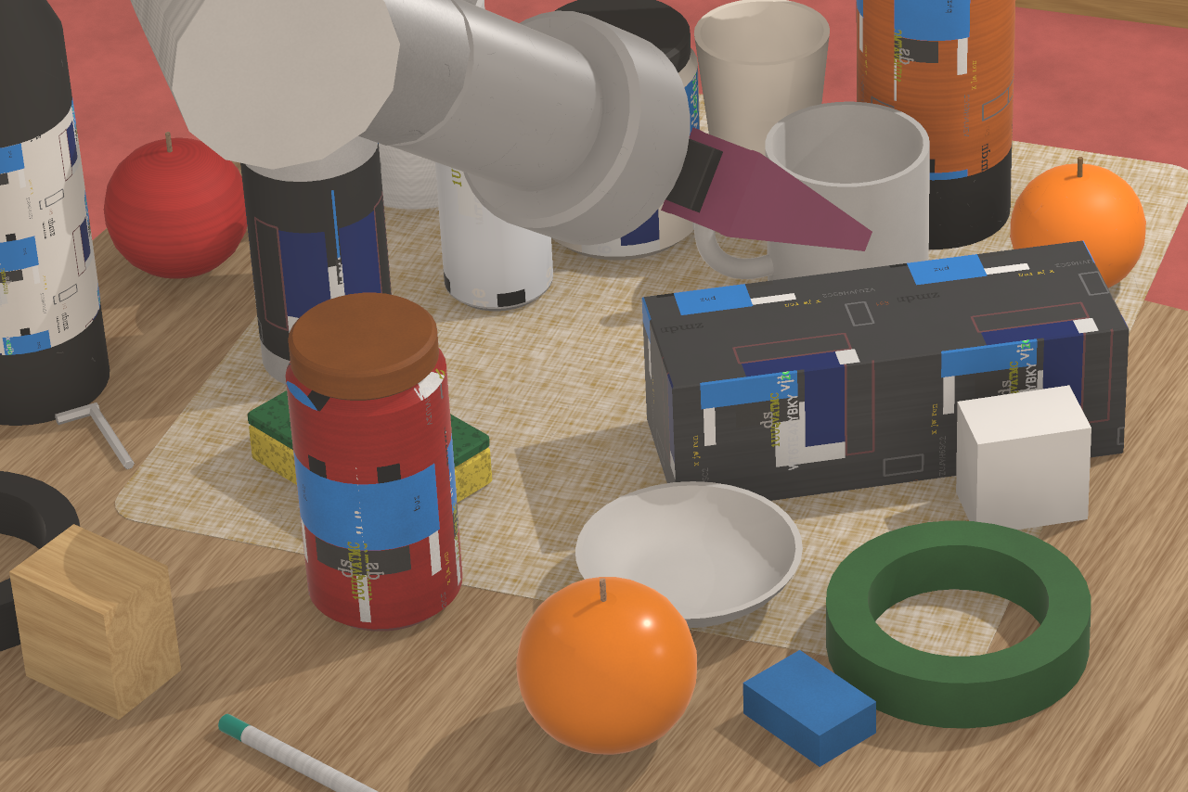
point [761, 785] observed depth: 1.57 meters.
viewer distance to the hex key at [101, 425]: 1.79 meters.
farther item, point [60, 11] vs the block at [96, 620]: Point [60, 11].
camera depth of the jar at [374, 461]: 1.60 meters.
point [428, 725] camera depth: 1.61 meters.
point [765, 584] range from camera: 1.67 meters.
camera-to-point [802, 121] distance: 1.85 meters.
